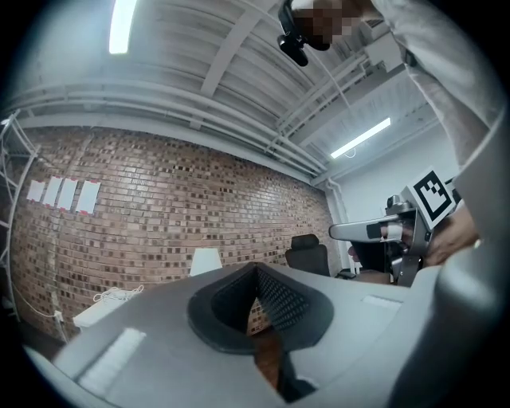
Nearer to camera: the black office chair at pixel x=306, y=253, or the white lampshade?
the white lampshade
